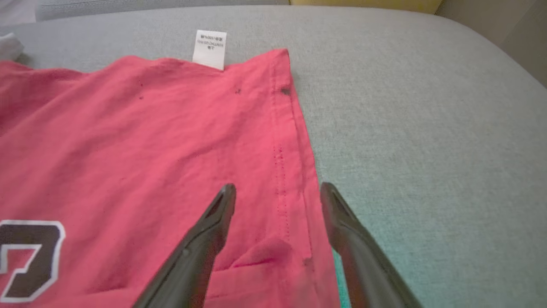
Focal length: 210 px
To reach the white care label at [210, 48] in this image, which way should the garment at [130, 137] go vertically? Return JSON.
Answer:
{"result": "up"}
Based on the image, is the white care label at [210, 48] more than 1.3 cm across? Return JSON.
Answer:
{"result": true}
